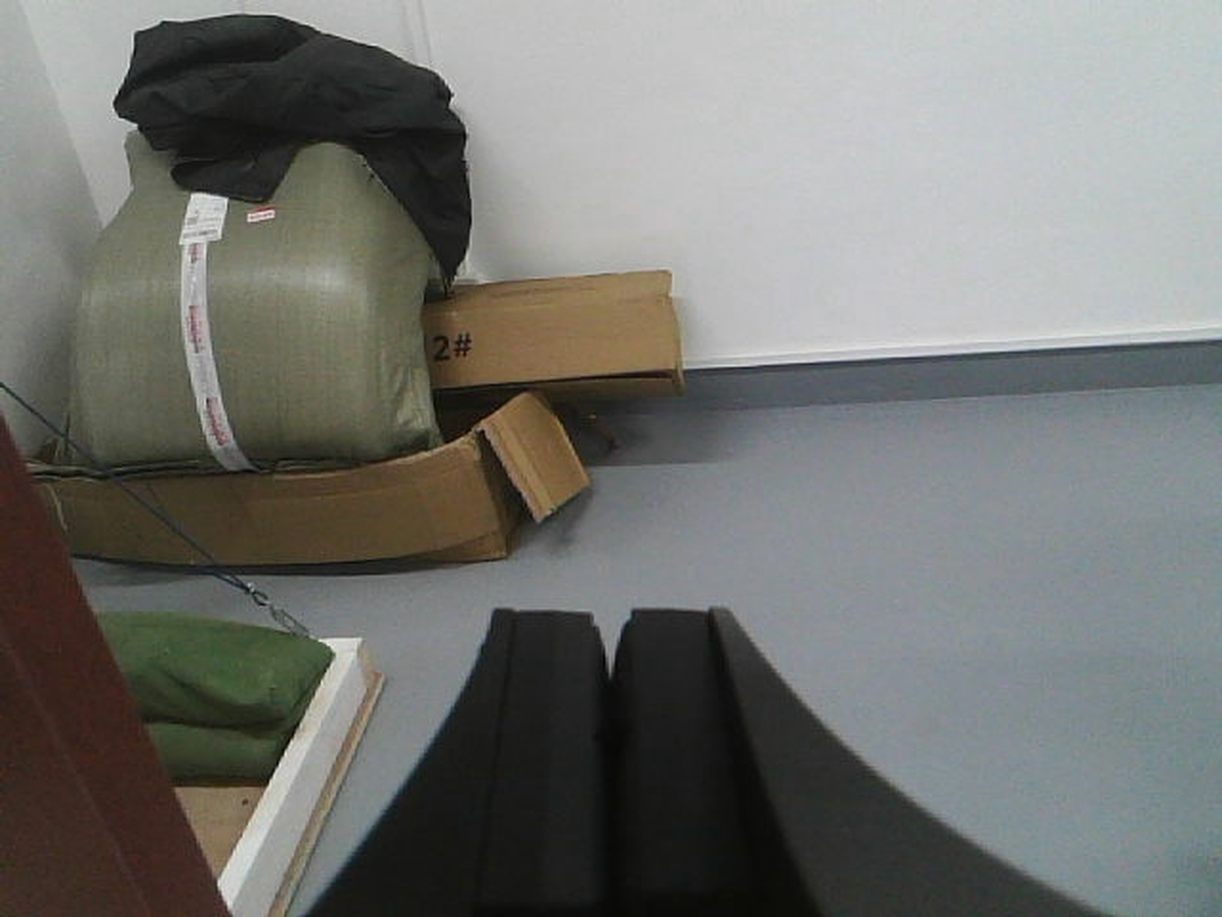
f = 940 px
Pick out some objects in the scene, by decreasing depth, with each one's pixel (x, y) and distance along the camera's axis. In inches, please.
1. brown cardboard box: [583, 335]; 70.8 in
2. brown cardboard box: [461, 499]; 65.1 in
3. black jacket: [235, 98]; 63.8 in
4. green wrapped bale: [316, 291]; 61.7 in
5. green folded fabric: [188, 751]; 50.4 in
6. green folded fabric: [178, 667]; 49.8 in
7. white wooden tray: [260, 841]; 44.3 in

